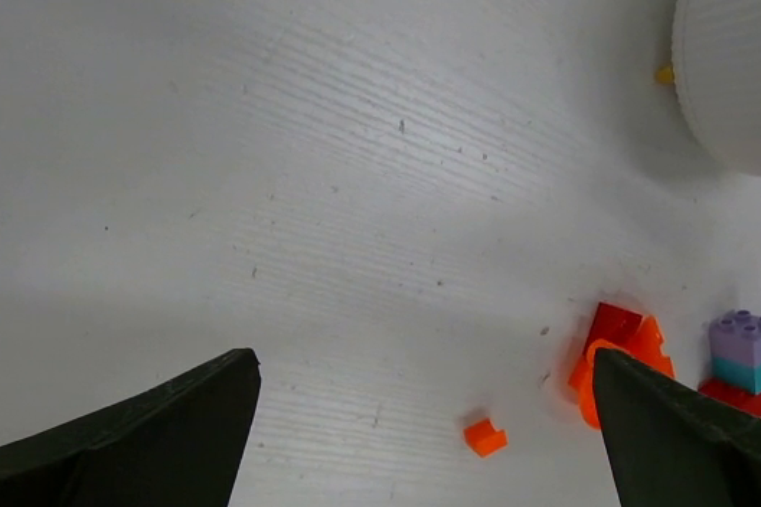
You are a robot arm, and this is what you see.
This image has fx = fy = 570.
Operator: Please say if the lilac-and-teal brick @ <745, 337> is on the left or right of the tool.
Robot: Right
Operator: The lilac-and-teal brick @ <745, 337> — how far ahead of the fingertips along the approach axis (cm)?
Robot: 11.8cm
